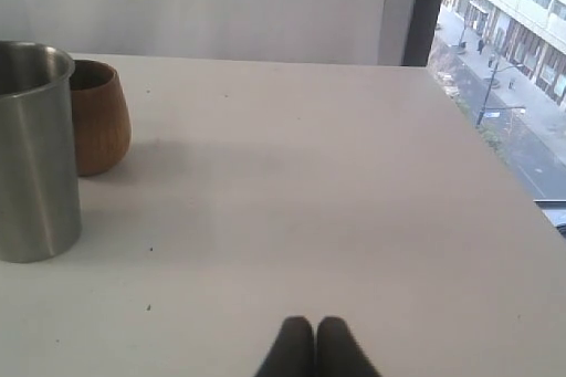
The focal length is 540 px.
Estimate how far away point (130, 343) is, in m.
0.340
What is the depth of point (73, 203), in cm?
39.5
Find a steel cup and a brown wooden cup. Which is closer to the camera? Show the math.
Steel cup: at (14, 150), depth ~ 33.2 cm
Brown wooden cup: at (98, 115), depth ~ 45.1 cm
Comparison: 33.2 < 45.1
Closer to the camera: steel cup
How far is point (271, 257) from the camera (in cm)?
42.4
